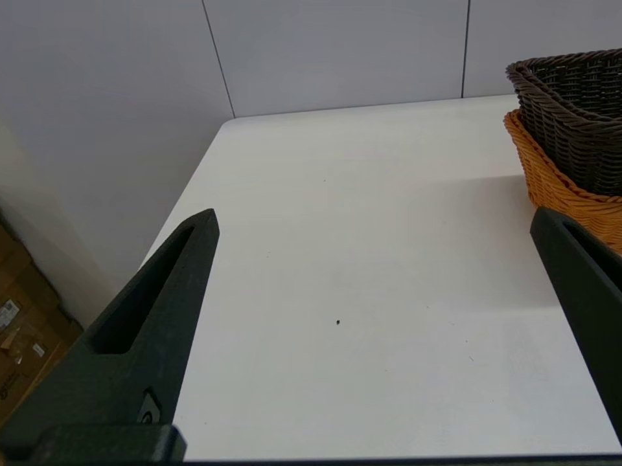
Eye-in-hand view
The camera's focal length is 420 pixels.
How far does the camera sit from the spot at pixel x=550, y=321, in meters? Maybe 0.331 m.
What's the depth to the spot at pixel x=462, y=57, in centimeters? 64.7 cm, roughly.
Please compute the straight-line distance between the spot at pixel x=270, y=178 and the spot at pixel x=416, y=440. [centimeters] About 38.4 cm, straight-line.
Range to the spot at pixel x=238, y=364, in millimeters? It's roughly 349 mm from the lens.
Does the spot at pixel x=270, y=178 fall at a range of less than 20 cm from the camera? No.
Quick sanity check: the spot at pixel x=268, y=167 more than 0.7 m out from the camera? No.
